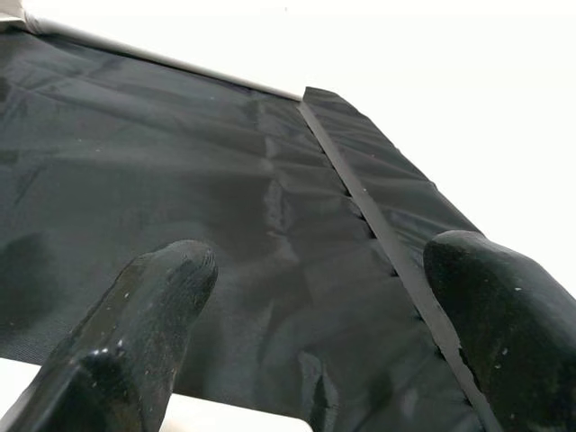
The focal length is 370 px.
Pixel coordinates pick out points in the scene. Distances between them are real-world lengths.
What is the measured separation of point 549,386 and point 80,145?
0.279 metres

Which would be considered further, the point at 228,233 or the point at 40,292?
the point at 228,233

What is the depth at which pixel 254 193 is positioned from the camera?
11.08 inches

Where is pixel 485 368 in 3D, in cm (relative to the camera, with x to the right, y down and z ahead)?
(4.1, 3.2, 7.5)

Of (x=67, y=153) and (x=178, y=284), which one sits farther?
(x=67, y=153)

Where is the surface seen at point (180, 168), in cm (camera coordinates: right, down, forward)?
(-8.0, -3.3, 27.3)

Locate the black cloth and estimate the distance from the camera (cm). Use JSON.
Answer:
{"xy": [180, 163], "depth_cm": 27.8}

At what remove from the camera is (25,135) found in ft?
0.789

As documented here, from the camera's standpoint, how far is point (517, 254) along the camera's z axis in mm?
74

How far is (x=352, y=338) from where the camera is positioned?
0.628ft

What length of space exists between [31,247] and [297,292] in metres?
0.139

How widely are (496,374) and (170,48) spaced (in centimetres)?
53.0

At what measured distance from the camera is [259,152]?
0.341 metres

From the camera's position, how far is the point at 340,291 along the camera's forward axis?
0.219 m

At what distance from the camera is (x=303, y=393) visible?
0.160 metres

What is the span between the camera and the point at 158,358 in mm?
69

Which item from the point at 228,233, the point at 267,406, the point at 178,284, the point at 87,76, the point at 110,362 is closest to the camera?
the point at 110,362

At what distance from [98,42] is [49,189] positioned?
0.330 m
